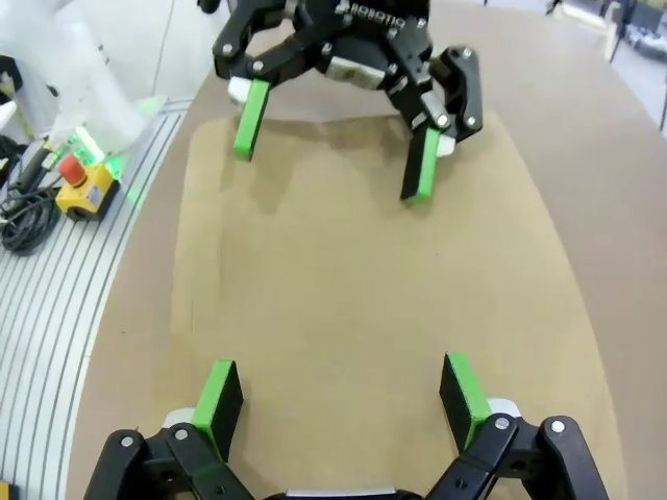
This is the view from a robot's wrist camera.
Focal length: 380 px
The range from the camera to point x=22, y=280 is 470 mm.
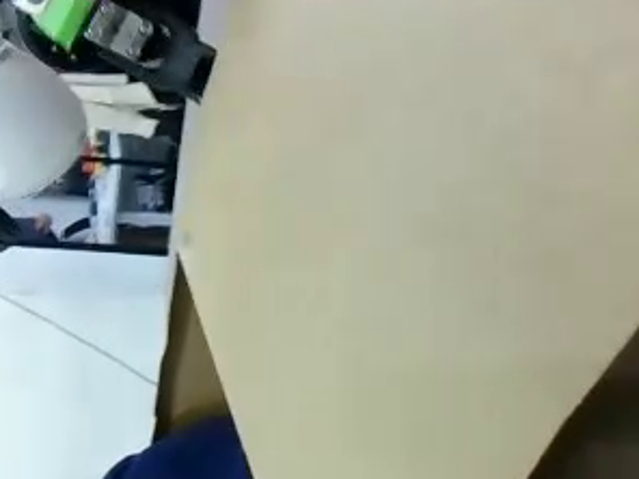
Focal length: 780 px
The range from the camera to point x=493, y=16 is 152 mm.
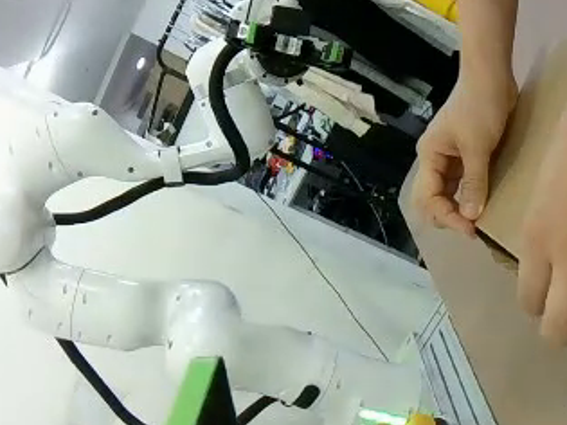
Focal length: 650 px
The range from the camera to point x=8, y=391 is 2191 mm.
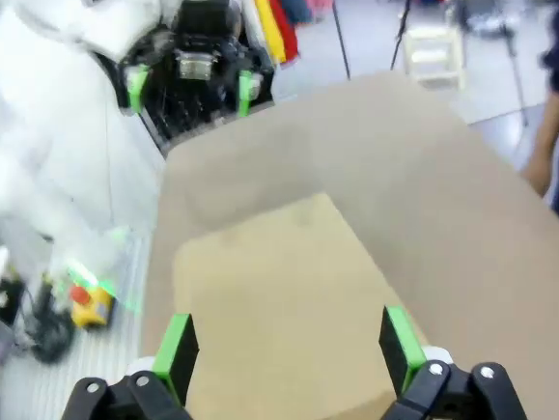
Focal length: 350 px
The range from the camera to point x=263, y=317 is 316 mm.
